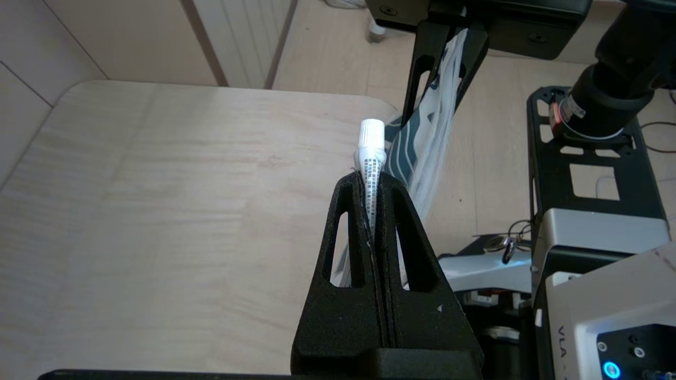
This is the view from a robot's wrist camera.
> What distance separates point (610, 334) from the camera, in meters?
I'd estimate 0.395 m.
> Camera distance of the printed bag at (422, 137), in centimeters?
I'd estimate 16.1 cm.
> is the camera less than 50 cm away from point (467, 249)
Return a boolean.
False
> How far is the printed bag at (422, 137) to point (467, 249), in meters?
That's roughly 0.729 m.
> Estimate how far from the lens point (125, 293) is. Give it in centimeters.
It's roughly 26.4 cm from the lens.
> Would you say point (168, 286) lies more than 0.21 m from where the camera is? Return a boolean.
True
